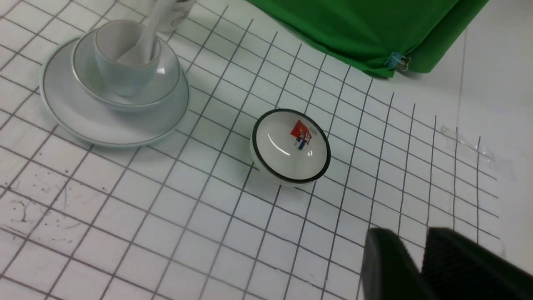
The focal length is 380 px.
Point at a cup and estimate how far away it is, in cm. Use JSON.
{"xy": [126, 77], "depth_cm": 44.4}
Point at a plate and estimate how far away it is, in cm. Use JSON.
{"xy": [111, 128], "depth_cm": 47.4}
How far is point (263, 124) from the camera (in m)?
0.514
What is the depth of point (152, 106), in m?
0.467
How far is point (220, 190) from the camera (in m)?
0.496
